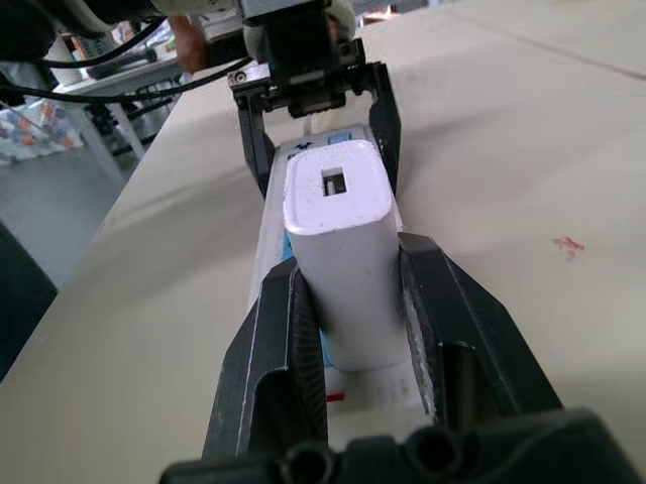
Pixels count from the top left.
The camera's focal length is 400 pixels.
Query: Say how far the white charger @ (x=342, y=243) is from the spot at (x=533, y=440).
[A] 34.9 cm
[B] 8.8 cm
[C] 17.5 cm
[D] 4.4 cm
Result: D
Query: If you measured straight from the spot at (x=425, y=293) to the spot at (x=403, y=198) with a ruler, what would you get?
[A] 13.6 cm
[B] 28.4 cm
Result: A
Query: Depth order question: does the spot at (x=246, y=23) come after the white charger @ (x=342, y=243) going away from the camera?
[A] Yes
[B] No
Result: A
Query: Need the farther of the spot at (x=533, y=440) and the spot at (x=238, y=83) from the camera.
[A] the spot at (x=533, y=440)
[B] the spot at (x=238, y=83)
Result: B
Query: How far into the scene is the spot at (x=425, y=293), counting from the camera?
[A] 3.3 cm
[B] 6.9 cm
Result: B
Query: Has the spot at (x=230, y=178) got more than 10 cm of space between it and the camera?
[A] No
[B] Yes
Result: B
